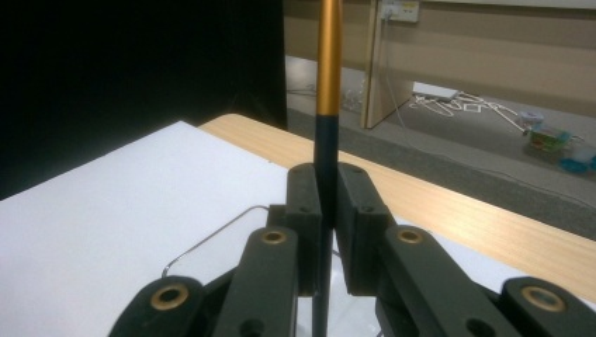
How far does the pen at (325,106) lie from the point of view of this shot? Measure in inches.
It's about 3.8 inches away.
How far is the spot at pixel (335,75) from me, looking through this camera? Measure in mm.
That's 95 millimetres.
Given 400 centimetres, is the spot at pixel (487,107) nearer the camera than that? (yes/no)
yes
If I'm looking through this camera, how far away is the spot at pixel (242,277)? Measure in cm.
Roughly 5.7 centimetres.
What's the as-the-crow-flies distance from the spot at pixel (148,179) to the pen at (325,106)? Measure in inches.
approx 13.2 inches
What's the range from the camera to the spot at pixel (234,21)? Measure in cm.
It's about 112.0 centimetres away.
